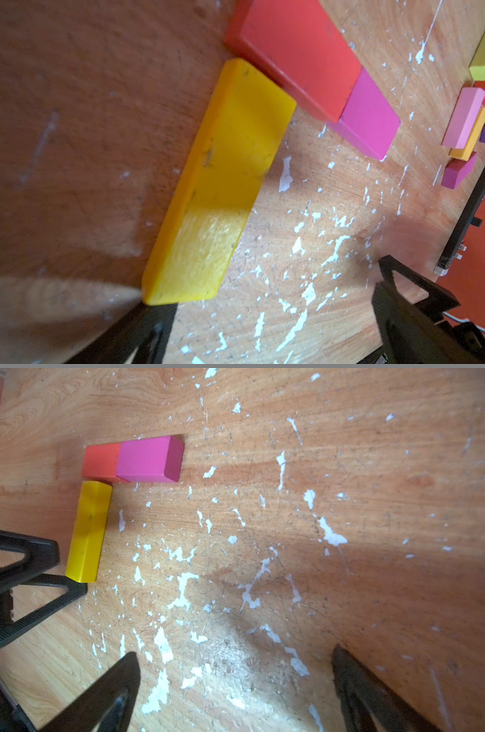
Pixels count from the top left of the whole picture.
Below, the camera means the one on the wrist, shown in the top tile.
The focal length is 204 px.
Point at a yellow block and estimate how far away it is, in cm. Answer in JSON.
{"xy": [220, 186], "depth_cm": 7.8}
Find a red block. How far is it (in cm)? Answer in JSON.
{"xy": [295, 56], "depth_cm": 7.8}
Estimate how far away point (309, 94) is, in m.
0.086
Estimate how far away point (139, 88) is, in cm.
6.5
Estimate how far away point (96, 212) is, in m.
0.069
